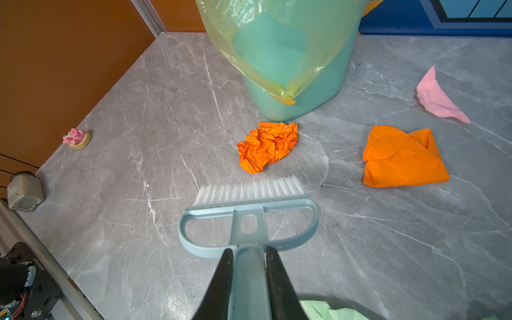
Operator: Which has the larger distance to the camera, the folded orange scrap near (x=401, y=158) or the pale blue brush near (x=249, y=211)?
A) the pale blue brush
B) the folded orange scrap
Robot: B
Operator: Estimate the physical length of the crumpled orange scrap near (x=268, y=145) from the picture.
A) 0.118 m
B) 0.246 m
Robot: A
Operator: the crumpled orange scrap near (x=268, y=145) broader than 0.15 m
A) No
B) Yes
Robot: A
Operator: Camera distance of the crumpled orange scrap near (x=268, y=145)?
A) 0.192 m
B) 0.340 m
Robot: B
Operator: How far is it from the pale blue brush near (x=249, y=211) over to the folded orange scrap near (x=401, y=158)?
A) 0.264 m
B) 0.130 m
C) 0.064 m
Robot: A
